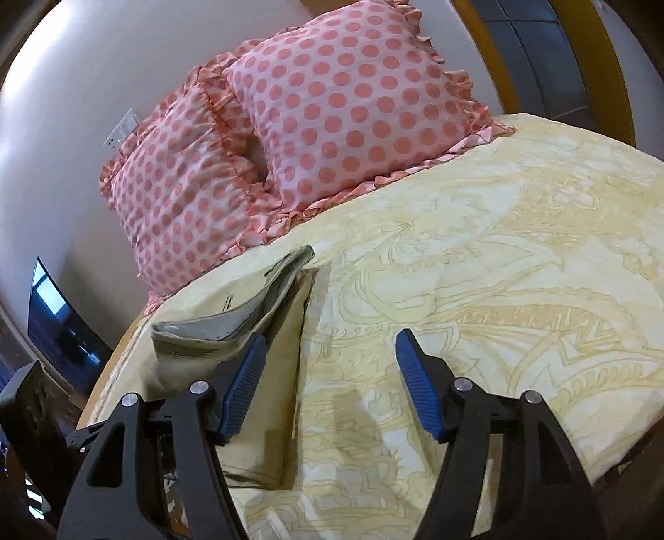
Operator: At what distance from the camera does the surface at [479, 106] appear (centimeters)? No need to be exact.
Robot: 35
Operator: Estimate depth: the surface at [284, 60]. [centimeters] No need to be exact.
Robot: 34
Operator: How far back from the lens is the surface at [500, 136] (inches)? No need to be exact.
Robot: 12
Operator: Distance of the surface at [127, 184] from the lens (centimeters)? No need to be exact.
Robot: 49
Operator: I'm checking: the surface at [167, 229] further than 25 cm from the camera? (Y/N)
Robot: Y
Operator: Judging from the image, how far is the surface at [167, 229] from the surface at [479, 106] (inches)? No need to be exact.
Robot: 28
